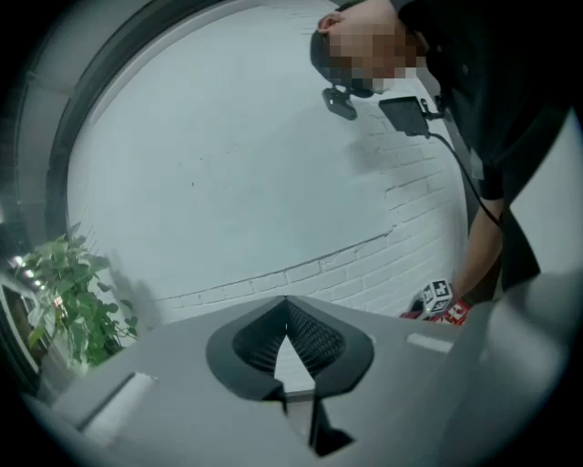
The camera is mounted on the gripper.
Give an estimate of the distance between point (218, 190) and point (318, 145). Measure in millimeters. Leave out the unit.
346
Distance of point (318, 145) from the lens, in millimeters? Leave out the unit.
374
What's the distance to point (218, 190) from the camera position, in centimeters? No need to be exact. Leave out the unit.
41
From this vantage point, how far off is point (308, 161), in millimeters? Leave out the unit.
383
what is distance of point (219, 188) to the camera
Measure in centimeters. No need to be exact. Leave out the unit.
41
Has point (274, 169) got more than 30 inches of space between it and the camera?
No
